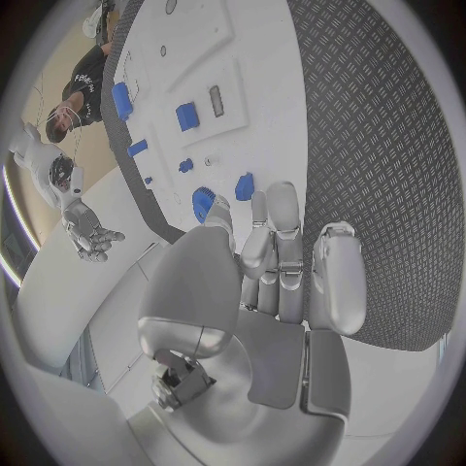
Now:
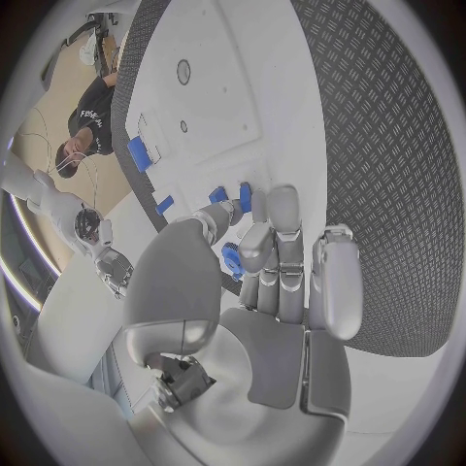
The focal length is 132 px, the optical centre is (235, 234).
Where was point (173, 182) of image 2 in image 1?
[149, 123]
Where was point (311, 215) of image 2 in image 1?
[291, 120]
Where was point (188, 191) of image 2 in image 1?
[162, 129]
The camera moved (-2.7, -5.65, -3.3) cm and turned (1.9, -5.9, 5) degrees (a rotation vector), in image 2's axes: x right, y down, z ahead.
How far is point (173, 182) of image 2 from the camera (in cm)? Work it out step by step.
Same point in image 1: (149, 123)
Lens distortion: too large to triangulate
Depth by eye ≈ 22.2 cm
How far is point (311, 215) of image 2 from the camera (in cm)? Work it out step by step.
Same point in image 1: (291, 120)
Lens distortion: too large to triangulate
Depth by eye ≈ 11.3 cm
